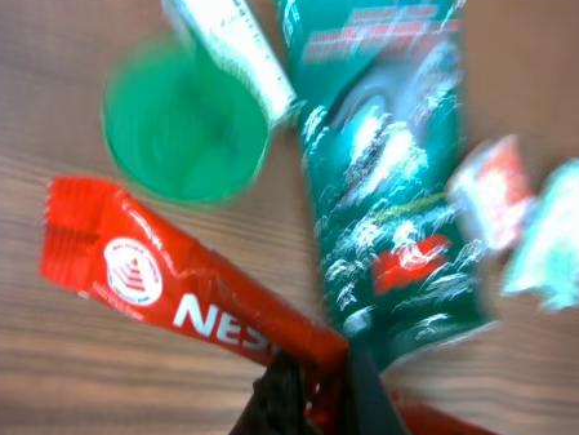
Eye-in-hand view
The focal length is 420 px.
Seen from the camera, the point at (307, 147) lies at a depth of 10.8 inches.
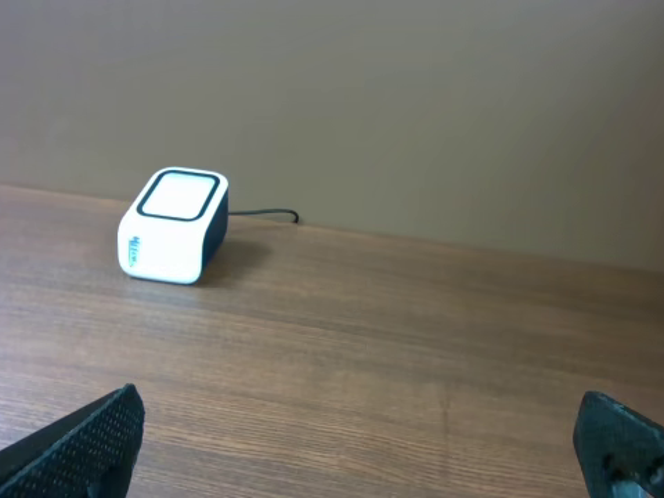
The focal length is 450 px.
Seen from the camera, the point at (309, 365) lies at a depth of 15.0 inches.
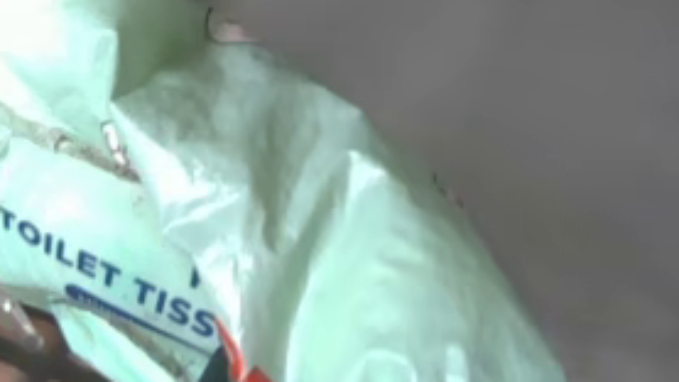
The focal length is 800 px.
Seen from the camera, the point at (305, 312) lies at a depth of 2.9 inches.
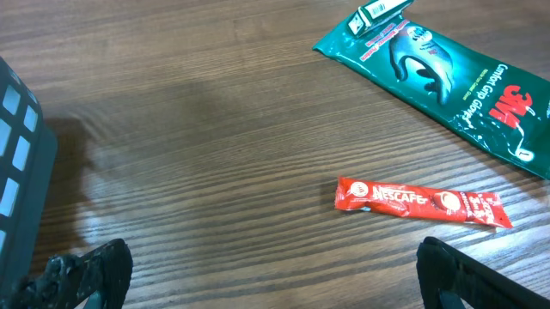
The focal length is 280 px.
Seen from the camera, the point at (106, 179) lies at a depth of 10.1 inches.
